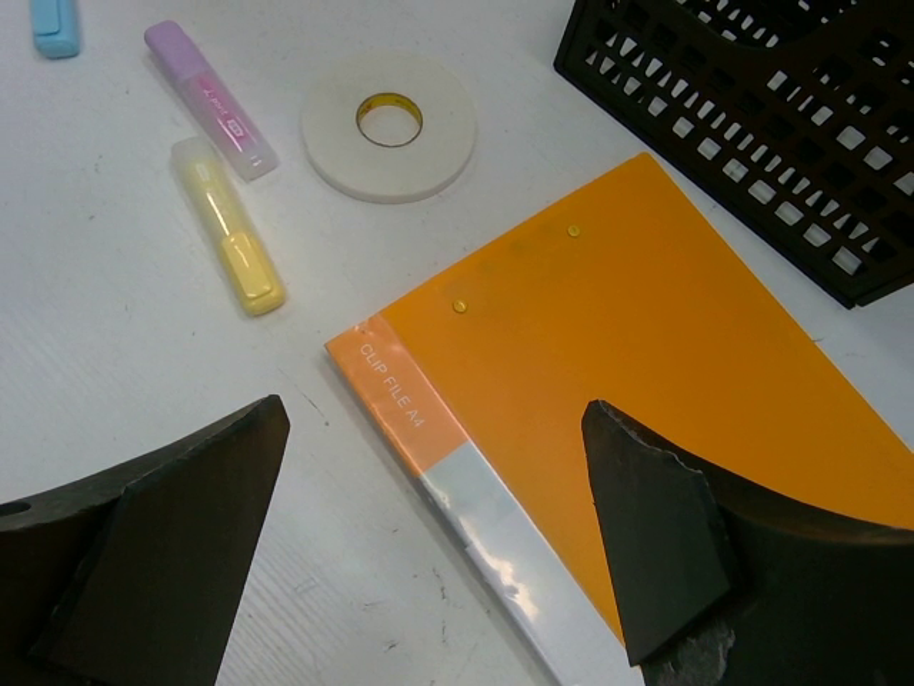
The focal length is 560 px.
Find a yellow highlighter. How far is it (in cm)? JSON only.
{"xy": [259, 289], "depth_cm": 30.3}
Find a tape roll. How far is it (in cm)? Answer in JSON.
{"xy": [376, 172], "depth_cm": 34.0}
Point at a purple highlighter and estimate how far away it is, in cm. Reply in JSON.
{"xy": [186, 67], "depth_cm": 33.7}
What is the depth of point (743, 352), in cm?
33.2
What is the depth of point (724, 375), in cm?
32.5
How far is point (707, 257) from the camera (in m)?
0.349
